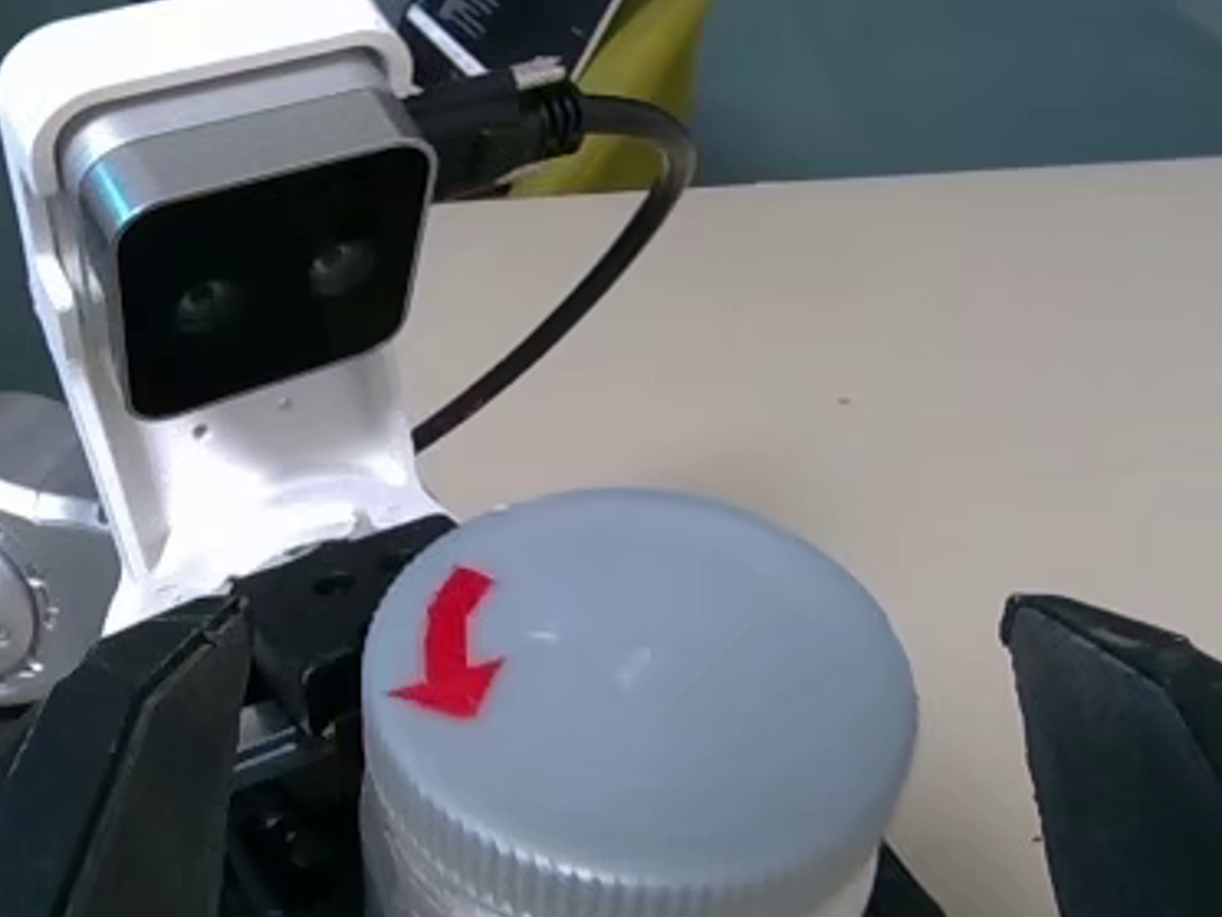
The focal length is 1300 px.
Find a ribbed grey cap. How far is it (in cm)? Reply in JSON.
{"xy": [671, 767], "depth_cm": 11.1}
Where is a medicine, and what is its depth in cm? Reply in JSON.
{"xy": [645, 708], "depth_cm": 11.6}
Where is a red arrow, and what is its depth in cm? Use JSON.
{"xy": [454, 685], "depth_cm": 11.7}
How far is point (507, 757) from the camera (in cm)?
11.1
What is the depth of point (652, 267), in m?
0.573
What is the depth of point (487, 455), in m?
0.456
